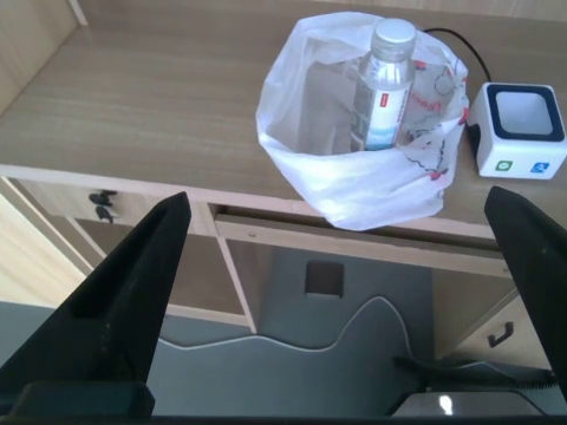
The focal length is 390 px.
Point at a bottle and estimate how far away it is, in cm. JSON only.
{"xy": [385, 71], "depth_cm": 36.0}
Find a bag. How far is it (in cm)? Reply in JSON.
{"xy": [372, 189], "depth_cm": 40.5}
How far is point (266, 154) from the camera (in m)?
0.513
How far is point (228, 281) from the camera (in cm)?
101.0
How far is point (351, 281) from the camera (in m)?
1.162
